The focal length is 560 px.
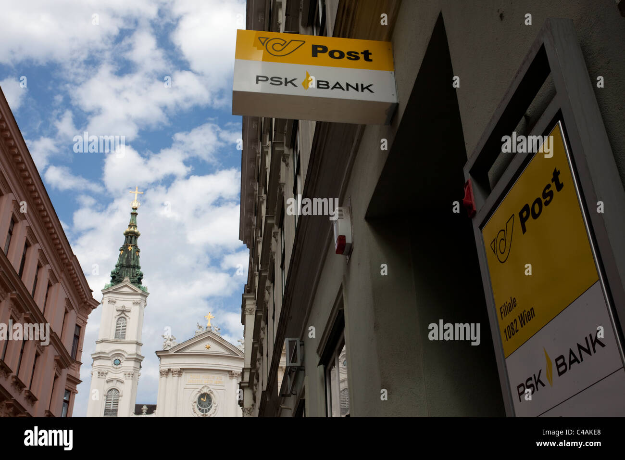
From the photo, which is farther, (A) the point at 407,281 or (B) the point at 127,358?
(B) the point at 127,358

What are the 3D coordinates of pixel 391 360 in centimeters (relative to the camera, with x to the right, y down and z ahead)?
(71, 119, 505)

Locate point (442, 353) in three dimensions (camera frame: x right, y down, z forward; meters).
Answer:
(1.20, 1.14, 5.14)

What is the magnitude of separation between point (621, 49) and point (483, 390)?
383 centimetres

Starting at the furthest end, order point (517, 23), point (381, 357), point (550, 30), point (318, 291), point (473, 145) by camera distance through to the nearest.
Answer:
point (318, 291) > point (381, 357) > point (473, 145) > point (517, 23) > point (550, 30)

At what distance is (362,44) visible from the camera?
4961mm

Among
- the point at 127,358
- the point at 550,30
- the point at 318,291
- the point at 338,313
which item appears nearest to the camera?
the point at 550,30

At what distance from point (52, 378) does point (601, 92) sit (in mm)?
31476

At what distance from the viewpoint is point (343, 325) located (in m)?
7.65

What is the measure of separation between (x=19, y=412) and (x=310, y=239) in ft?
68.3

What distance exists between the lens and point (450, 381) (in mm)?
5004

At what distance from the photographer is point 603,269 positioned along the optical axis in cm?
182

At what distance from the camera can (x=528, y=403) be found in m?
2.38

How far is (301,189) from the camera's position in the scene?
1086 centimetres

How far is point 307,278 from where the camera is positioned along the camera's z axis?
9.80 m

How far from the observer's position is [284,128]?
1352 centimetres

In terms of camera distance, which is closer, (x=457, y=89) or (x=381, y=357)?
(x=457, y=89)

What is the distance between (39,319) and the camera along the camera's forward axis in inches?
1033

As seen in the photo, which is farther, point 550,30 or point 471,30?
point 471,30

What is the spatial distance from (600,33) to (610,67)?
0.16 m

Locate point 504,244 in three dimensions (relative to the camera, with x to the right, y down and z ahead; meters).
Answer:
(0.91, 0.07, 2.64)

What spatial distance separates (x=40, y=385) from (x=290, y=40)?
27.4 meters

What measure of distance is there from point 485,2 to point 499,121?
79 cm
